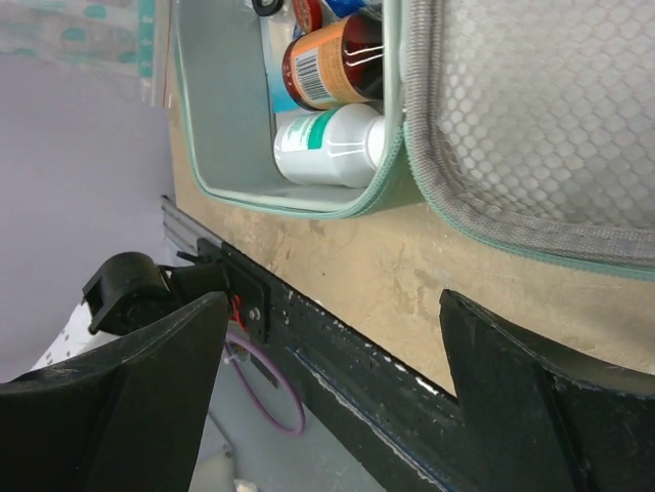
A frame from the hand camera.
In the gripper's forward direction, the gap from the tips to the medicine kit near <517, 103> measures 1.2 centimeters.
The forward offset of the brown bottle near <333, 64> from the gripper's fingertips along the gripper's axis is 11.9 centimeters.
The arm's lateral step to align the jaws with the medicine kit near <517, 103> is 4.7 centimeters to the right.
